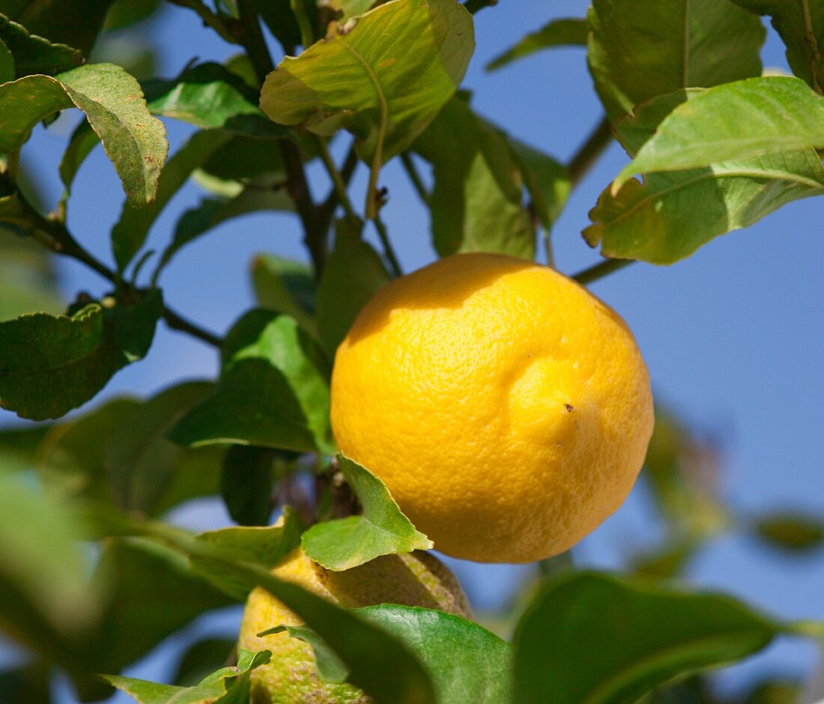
If I drew a straight line from the green leaf at pixel (130, 454) to the twig at pixel (589, 151), how long would it be (centimetres)? Answer in a sentence.
Answer: distance from the green leaf at pixel (130, 454) to the twig at pixel (589, 151) is roughly 14.4 cm
Is the separation between the sunlit leaf at pixel (363, 528) and the camera under 50 cm? Write 1 for yes and 0 for no.
Answer: 1
How much distance separates the camera from the green leaf at pixel (130, 454) (centimetres)? Answer in a sentence.
Answer: The camera is separated from the green leaf at pixel (130, 454) by 36.4 cm.
Please report the distance between the lens and the twig at pixel (589, 151). In centimetres, please. Answer in a sentence.
Answer: The twig at pixel (589, 151) lies at roughly 36.6 cm from the camera.
Determine the distance from the ripe lemon at pixel (494, 404) to the sunlit leaf at pixel (363, 528). In centimetres, please. Answer in a sentence.
Answer: The straight-line distance between the ripe lemon at pixel (494, 404) and the sunlit leaf at pixel (363, 528) is 3.6 cm.
Along the viewing direction, how far away is the spot at pixel (255, 323) (centimetres)? Answer in a sentence.
Answer: The z-distance from the camera to the spot at pixel (255, 323) is 32.6 cm.
Compute the depth of the ripe lemon at pixel (494, 404) in camera coordinates. In centimetres, please. Answer in a sentence.
Answer: In this image, the depth of the ripe lemon at pixel (494, 404) is roughly 27.2 cm.
